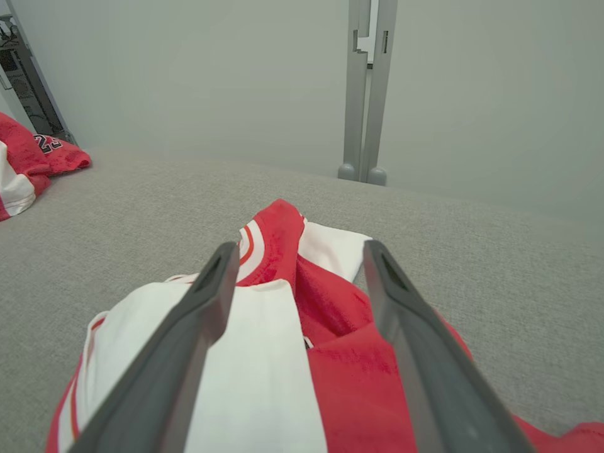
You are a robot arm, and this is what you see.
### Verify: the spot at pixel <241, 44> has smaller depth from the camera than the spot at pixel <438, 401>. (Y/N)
N.

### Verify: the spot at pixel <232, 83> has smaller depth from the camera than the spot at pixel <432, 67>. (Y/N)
N.

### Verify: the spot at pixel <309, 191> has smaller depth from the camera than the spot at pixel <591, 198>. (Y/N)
Y.

